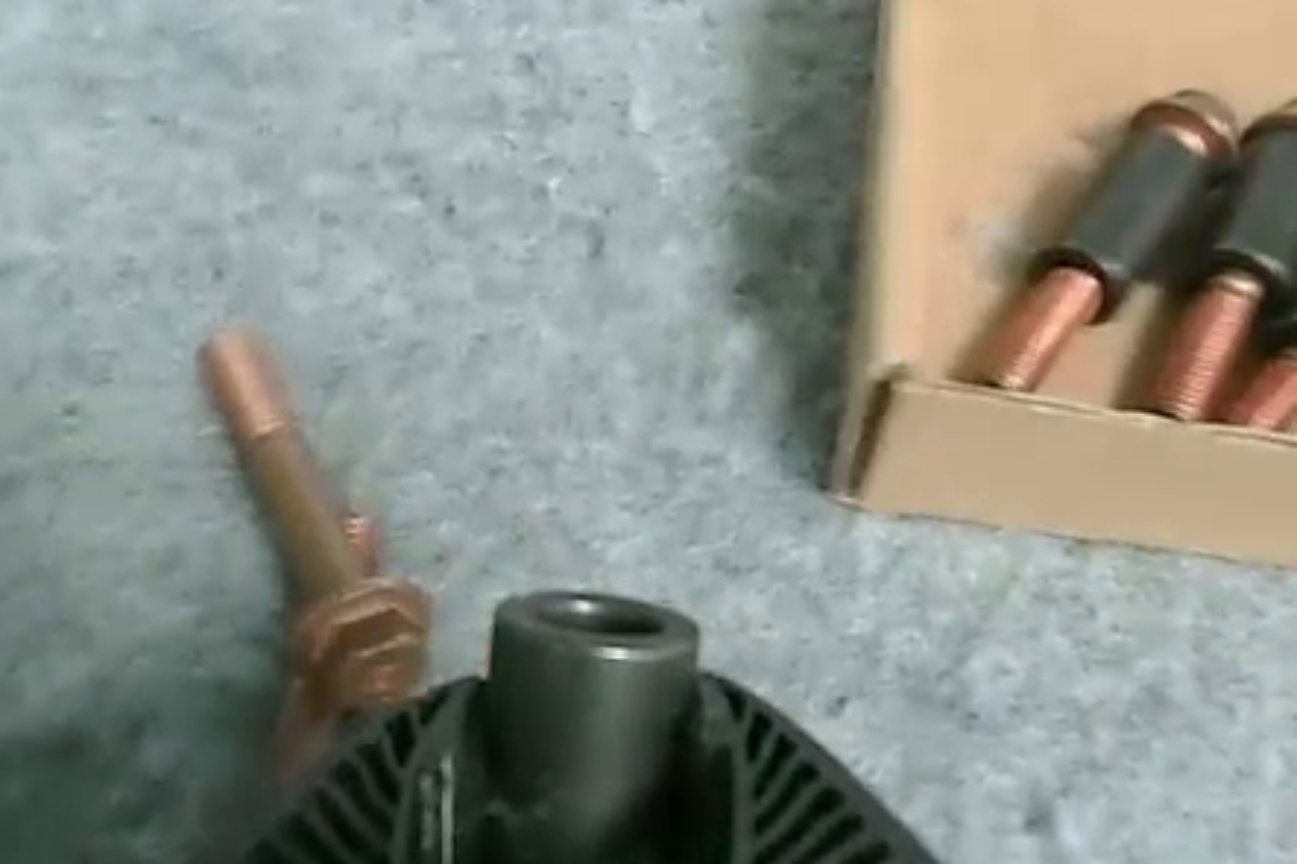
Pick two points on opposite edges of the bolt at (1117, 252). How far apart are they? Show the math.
Physical size: about 1.5 cm
Opposite edges: (1073, 221), (1147, 274)
Size in pixels = sqrt((1147 - 1073)^2 + (274 - 221)^2) = 91 px
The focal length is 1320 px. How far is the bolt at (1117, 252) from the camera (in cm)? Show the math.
Depth = focal length * physical size / size in pixels = 1320 * 1.5 / 91 = 21.8 cm
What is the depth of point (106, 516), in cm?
20.9
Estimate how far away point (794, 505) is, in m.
0.215
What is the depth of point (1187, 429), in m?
0.182
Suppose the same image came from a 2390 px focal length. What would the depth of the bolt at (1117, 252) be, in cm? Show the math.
Depth = focal length * physical size / size in pixels = 2390 * 1.5 / 91 = 39.4 cm
